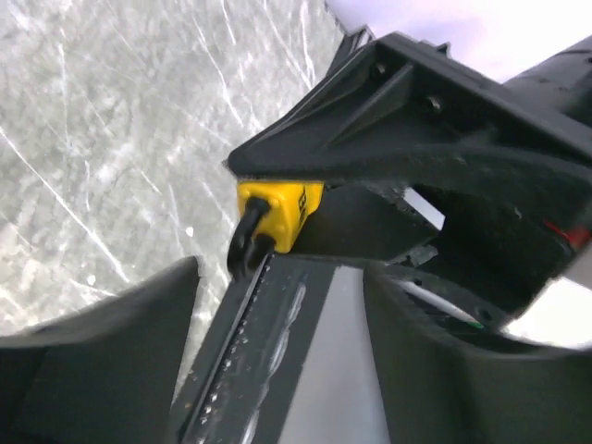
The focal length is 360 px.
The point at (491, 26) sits 55.7 cm from the camera.
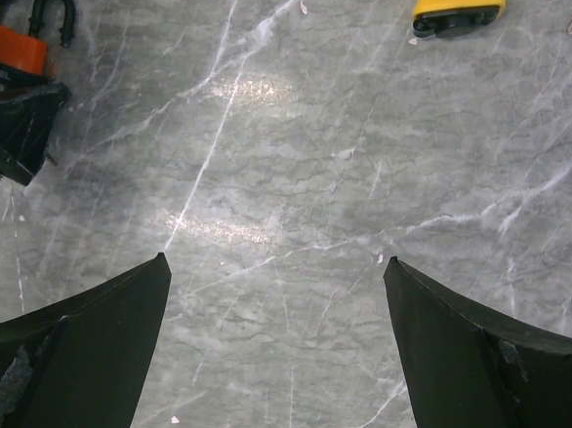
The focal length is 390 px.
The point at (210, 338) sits 34.3 cm from the camera.
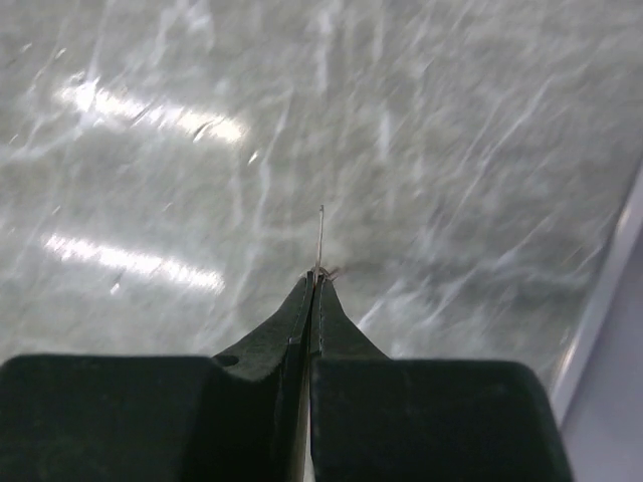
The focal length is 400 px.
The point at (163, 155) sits 19.3 cm from the camera.
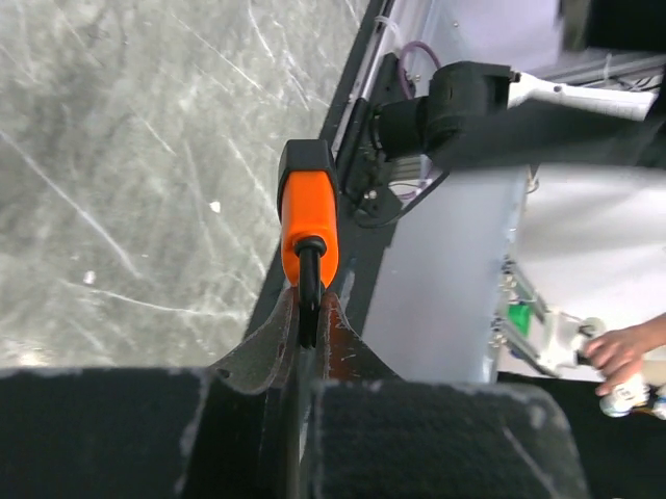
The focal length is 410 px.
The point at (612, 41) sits 17.6 cm from the camera.
